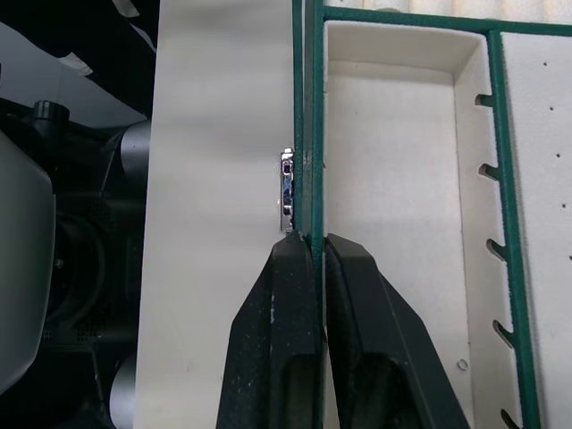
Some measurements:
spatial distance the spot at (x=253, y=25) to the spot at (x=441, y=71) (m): 0.138
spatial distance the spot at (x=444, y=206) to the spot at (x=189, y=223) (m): 0.140
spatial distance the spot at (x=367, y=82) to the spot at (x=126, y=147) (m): 0.291
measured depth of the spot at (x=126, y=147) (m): 0.350
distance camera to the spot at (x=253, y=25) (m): 0.223
